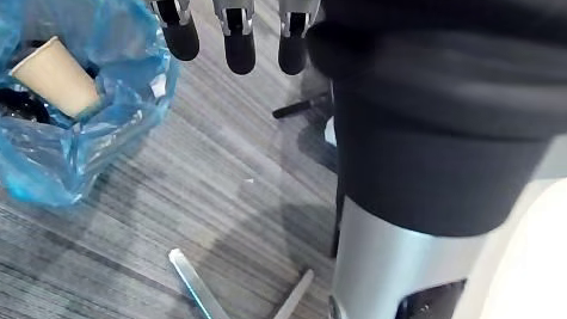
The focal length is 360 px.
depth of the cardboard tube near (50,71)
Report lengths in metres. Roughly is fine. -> 0.45m.
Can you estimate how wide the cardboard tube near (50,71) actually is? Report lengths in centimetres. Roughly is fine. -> 6cm.
